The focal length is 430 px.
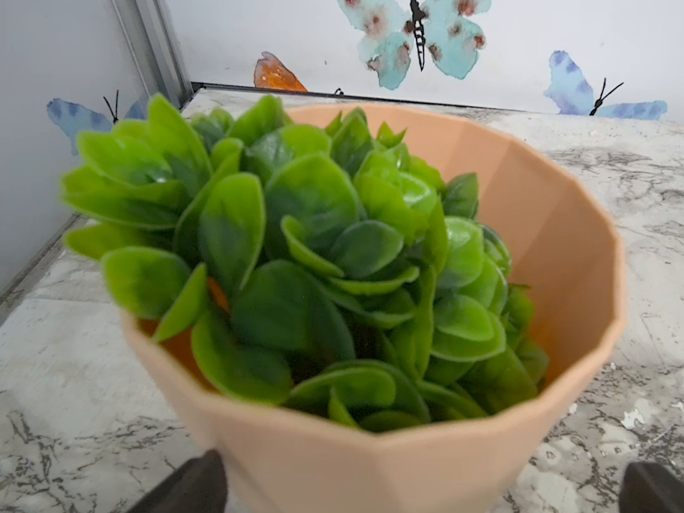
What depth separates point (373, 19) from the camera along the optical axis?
0.422 m

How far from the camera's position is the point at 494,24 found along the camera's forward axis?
0.397 meters

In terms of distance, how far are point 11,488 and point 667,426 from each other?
30.3 centimetres

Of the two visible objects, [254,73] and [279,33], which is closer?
[279,33]

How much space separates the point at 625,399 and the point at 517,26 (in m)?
0.343

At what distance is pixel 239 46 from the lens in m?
0.471

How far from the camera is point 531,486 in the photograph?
0.605 feet

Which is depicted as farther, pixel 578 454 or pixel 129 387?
pixel 129 387

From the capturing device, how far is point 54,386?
0.249 metres

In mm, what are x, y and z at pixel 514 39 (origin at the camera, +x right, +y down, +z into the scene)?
(176, -207, 400)

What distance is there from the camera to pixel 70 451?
0.224m

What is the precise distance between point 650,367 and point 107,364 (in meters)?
0.293

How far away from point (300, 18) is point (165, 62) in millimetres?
151

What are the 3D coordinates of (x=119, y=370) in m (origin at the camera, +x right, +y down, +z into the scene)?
(-0.111, 0.054, 0.250)

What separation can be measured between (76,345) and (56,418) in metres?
0.040

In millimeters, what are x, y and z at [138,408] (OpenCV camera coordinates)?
(-95, 69, 234)

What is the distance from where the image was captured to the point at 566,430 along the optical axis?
0.649 feet

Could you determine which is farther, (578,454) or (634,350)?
(634,350)

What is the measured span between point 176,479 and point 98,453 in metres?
0.156

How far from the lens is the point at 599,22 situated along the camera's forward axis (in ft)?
1.217

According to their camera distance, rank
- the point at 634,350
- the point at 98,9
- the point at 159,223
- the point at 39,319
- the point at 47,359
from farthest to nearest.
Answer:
the point at 98,9, the point at 39,319, the point at 47,359, the point at 634,350, the point at 159,223

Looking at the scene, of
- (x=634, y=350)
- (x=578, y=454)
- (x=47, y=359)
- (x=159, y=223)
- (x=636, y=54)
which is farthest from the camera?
(x=636, y=54)

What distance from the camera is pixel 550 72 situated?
16.16 inches
